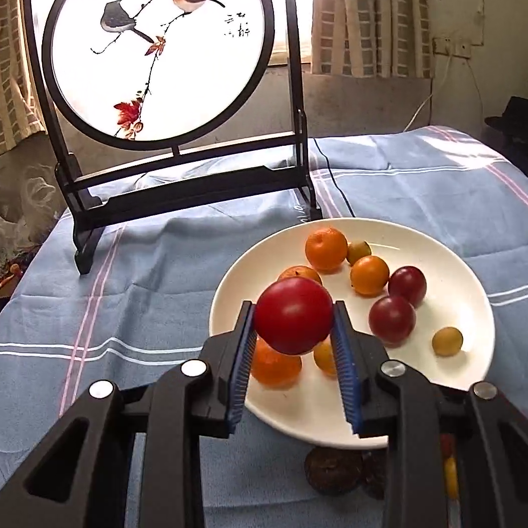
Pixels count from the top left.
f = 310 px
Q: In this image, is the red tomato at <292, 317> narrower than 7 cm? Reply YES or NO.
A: YES.
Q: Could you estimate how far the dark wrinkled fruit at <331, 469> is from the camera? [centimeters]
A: 15.8 cm.
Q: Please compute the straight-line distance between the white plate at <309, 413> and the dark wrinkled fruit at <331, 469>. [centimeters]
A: 5.1 cm.
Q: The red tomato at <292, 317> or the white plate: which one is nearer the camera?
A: The red tomato.
